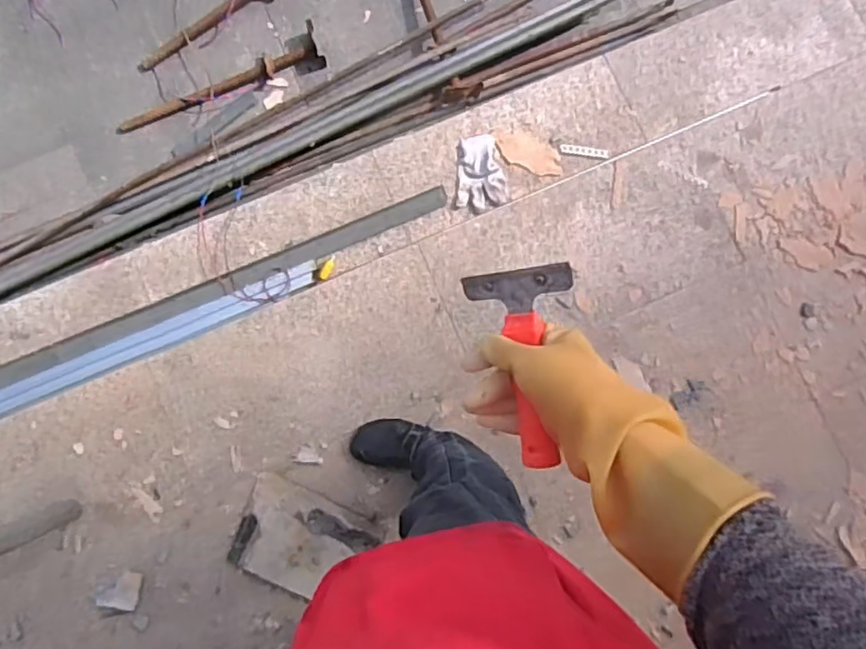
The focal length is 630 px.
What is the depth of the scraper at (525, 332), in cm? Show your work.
Edges: (519, 268), (550, 469)
Actual span: about 15.7 cm
Span in pixels = sqrt((550 - 519)^2 + (469 - 268)^2) = 203 px
Distance = focal length * actual span / span in pixels = 630 * 15.7 / 203 = 48.7 cm
